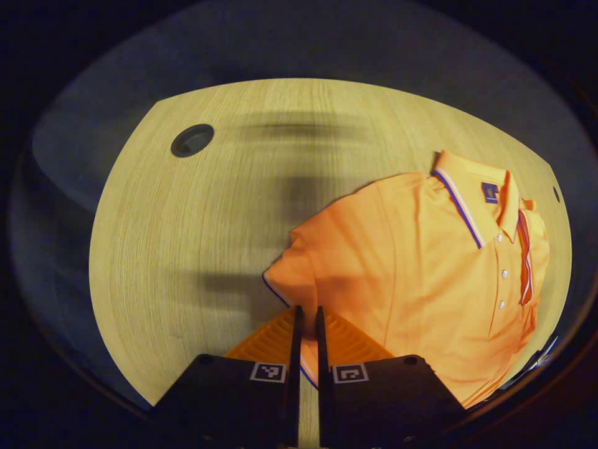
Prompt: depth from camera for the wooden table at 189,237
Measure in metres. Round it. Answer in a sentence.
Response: Measured from the camera, the wooden table at 189,237 is 0.16 metres away.

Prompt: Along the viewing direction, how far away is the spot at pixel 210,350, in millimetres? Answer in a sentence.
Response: The estimated depth of the spot at pixel 210,350 from the camera is 134 millimetres.

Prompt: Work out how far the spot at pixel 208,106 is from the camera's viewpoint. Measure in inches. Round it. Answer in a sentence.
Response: The spot at pixel 208,106 has a depth from the camera of 8 inches.

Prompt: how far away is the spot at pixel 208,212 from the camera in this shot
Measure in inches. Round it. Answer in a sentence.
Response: The spot at pixel 208,212 has a depth from the camera of 7 inches.

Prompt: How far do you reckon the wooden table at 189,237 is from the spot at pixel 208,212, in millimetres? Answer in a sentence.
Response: The straight-line distance between the wooden table at 189,237 and the spot at pixel 208,212 is 32 millimetres.

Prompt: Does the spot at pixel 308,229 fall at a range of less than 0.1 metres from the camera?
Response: No

